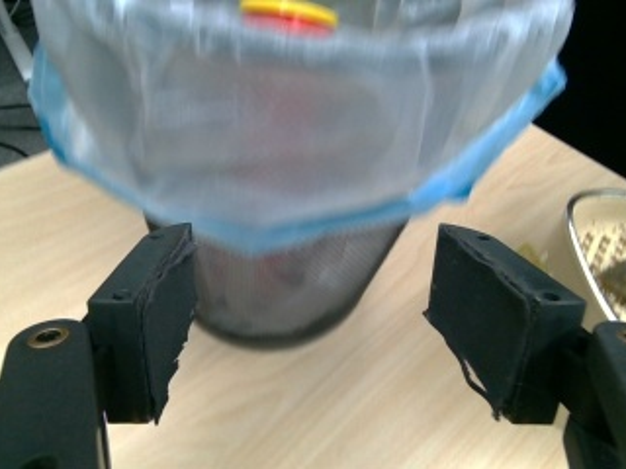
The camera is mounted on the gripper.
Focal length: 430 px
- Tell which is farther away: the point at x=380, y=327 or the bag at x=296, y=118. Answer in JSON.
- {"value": "point at x=380, y=327"}
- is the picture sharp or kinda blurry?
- kinda blurry and soft
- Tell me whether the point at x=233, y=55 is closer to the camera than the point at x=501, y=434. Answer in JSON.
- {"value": true}
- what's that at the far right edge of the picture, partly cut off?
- a basket with a metal rim
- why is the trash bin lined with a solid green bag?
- the liner isn't green, it's a see-through whitish bag with a blue edge.
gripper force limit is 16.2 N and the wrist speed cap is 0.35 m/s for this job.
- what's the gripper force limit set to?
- the gripper force limit is 16.2 N.
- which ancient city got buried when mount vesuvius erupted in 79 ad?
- pompeii was buried by the eruption, along with nearby herculaneum.
